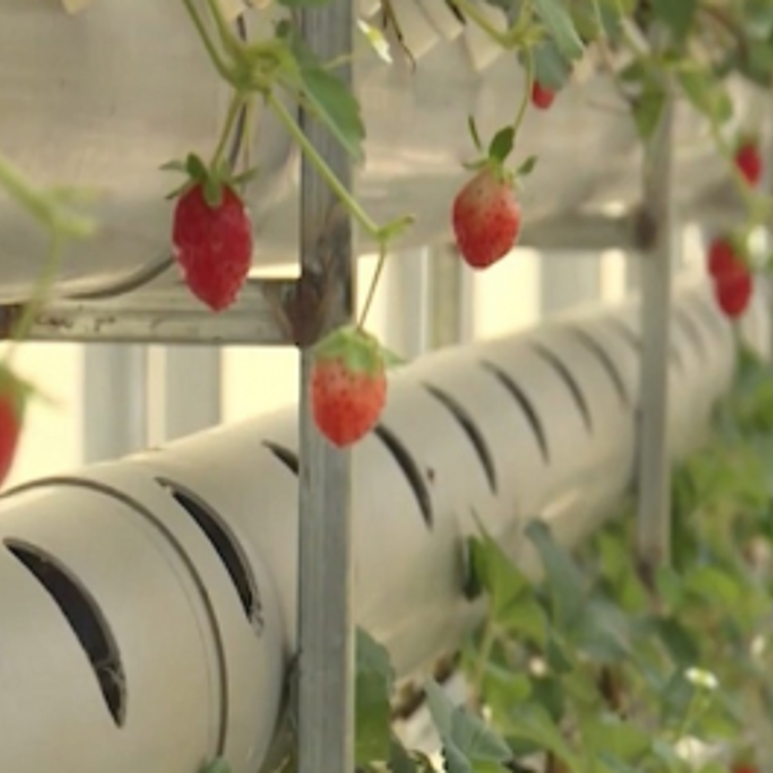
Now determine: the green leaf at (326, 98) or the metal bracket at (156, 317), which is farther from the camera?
metal bracket
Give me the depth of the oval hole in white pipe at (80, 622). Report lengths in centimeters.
112.7
